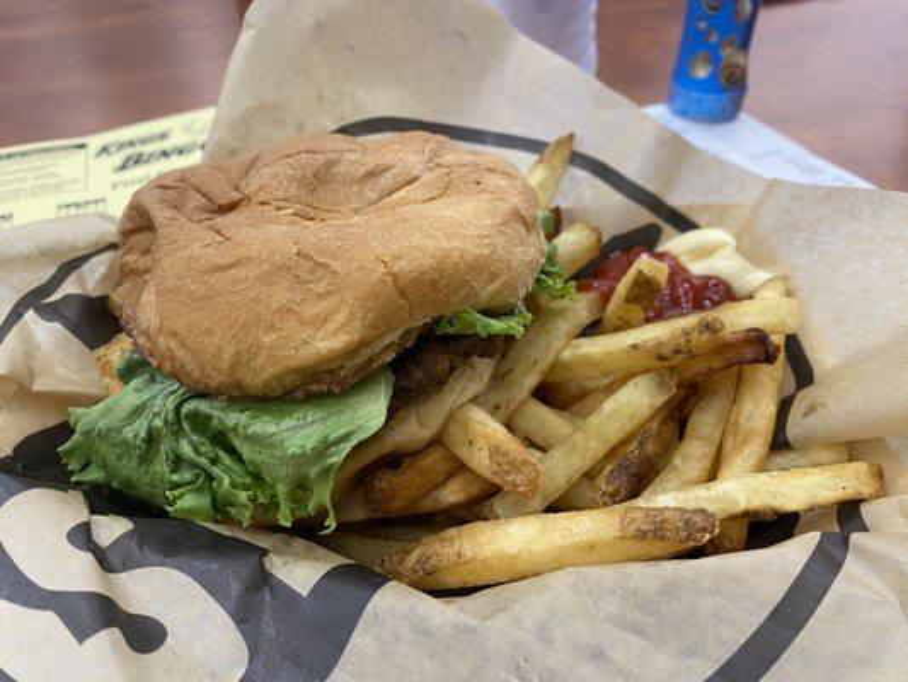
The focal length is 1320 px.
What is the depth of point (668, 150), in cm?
41.8
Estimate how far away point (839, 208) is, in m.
0.38
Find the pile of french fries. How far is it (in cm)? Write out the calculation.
Location: (595, 433)
Edges: (319, 541), (779, 367)
Size in the image = √((779 − 319)² + (541 − 367)²) = 492 px
True size ≈ 12.3 cm
Distance = focal length × true size ÷ size in the image = 1320 × 12.3 ÷ 492 = 33.0 cm
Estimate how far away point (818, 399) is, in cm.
35.2
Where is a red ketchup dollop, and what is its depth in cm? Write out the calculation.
Location: (673, 292)
Edges: (580, 280), (735, 299)
Size in the image = √((735 − 580)² + (299 − 280)²) = 156 px
True size ≈ 4.6 cm
Distance = focal length × true size ÷ size in the image = 1320 × 4.6 ÷ 156 = 38.9 cm
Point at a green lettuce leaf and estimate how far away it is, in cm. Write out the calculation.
Location: (220, 445)
Edges: (60, 449), (384, 421)
Size in the image = √((384 − 60)² + (449 − 421)²) = 325 px
True size ≈ 7.7 cm
Distance = focal length × true size ÷ size in the image = 1320 × 7.7 ÷ 325 = 31.3 cm
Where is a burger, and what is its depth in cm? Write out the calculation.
Location: (305, 317)
Edges: (70, 468), (527, 181)
Size in the image = √((527 − 70)² + (468 − 181)²) = 540 px
True size ≈ 13.0 cm
Distance = focal length × true size ÷ size in the image = 1320 × 13.0 ÷ 540 = 31.8 cm
